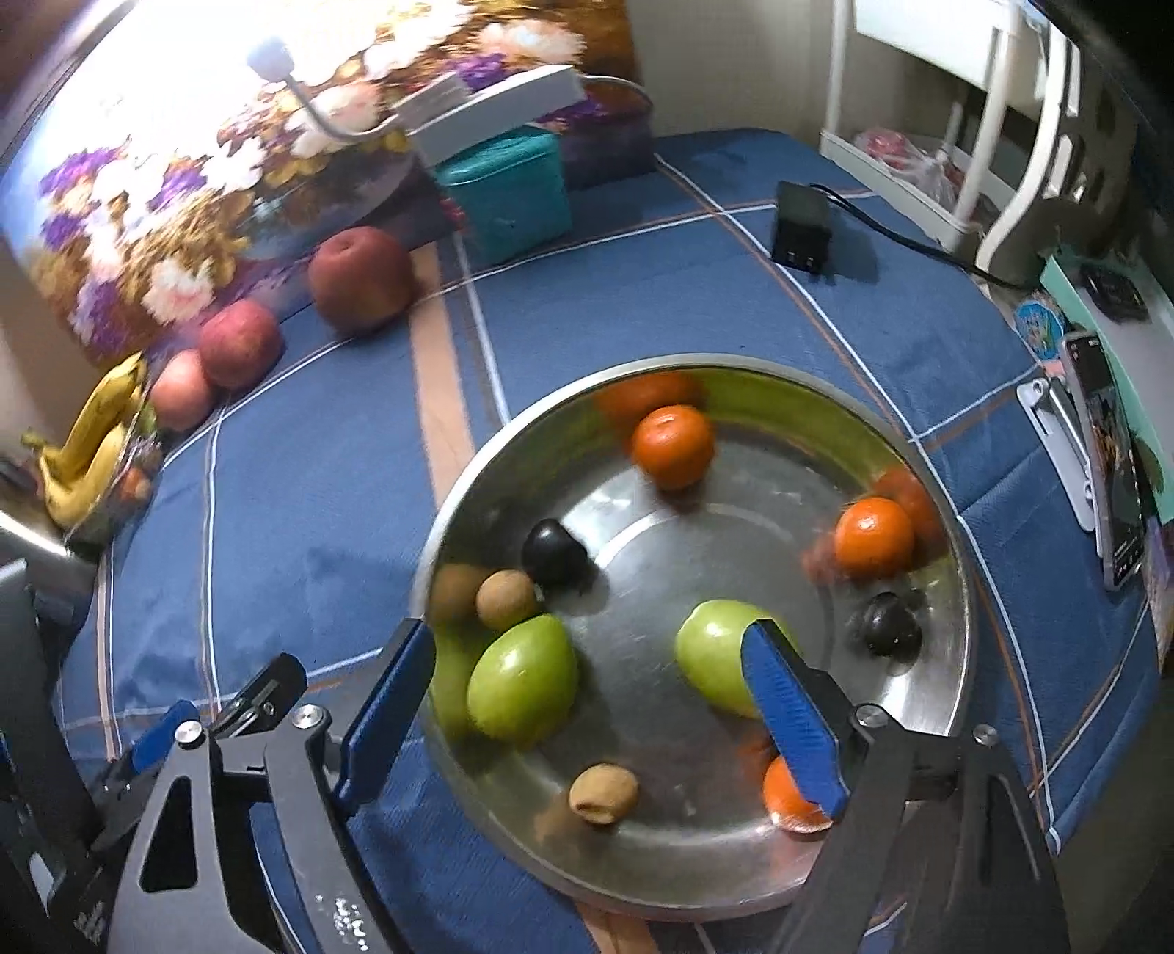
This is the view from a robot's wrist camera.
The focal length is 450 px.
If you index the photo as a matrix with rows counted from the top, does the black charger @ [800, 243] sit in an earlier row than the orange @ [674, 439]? yes
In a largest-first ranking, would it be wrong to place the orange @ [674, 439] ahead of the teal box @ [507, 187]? yes
